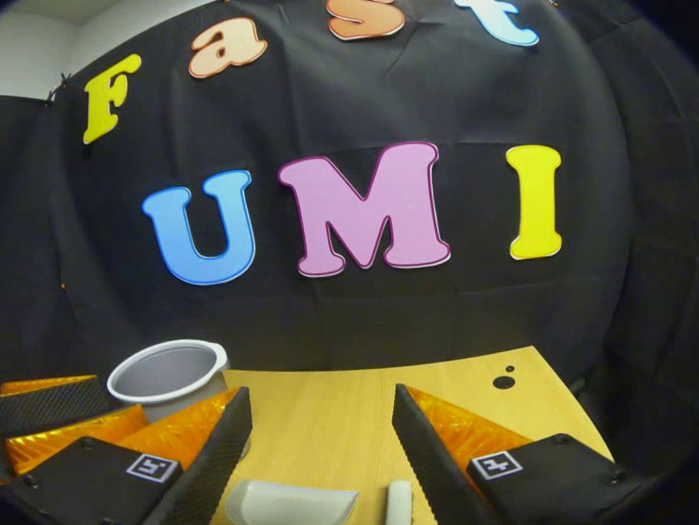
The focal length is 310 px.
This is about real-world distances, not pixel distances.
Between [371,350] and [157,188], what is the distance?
0.682 metres

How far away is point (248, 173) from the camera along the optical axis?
58.4 centimetres

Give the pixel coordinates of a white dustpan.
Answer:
(288, 510)

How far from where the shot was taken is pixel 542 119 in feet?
1.670

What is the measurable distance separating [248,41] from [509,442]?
0.799 meters

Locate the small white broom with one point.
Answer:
(397, 520)

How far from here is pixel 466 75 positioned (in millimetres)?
493

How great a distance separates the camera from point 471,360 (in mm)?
698

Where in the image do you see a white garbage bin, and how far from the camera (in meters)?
[168,372], 0.477 meters

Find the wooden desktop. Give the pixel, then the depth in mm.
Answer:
(323, 426), 526 mm

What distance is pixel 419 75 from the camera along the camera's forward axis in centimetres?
50.3

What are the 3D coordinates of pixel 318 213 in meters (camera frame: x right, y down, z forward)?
(-0.063, -0.114, 0.609)

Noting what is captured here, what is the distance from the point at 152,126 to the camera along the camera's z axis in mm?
522

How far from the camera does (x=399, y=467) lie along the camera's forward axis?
0.402 metres

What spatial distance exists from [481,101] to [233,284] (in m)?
0.732

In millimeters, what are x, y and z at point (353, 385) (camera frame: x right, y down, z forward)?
(15, 336, 670)

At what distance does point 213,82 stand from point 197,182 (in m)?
0.274

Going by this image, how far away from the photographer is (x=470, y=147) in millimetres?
550
